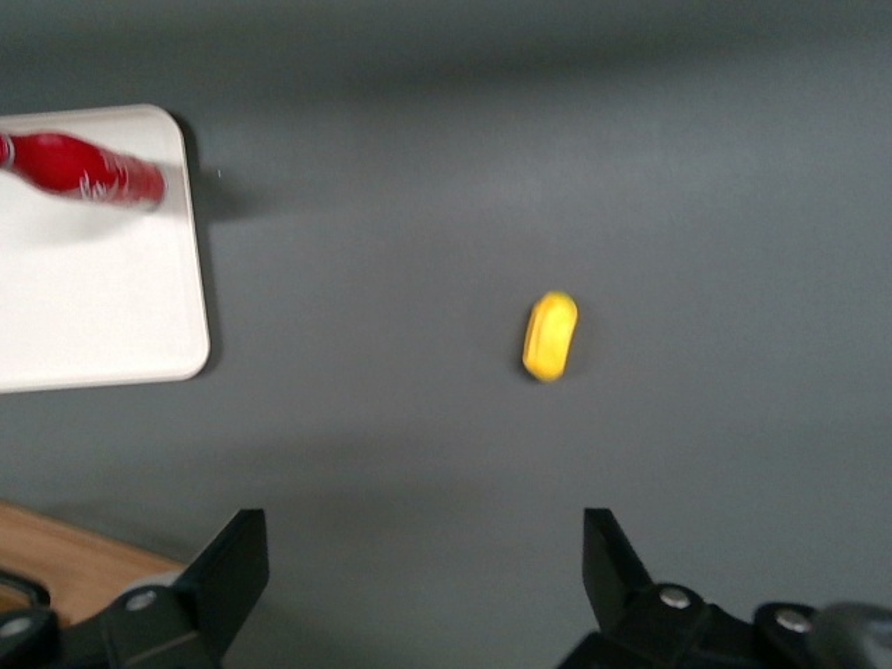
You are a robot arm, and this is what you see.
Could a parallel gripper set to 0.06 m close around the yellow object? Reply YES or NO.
YES
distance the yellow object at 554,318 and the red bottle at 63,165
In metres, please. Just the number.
0.419
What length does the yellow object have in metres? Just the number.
0.085
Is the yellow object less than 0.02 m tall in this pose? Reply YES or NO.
NO
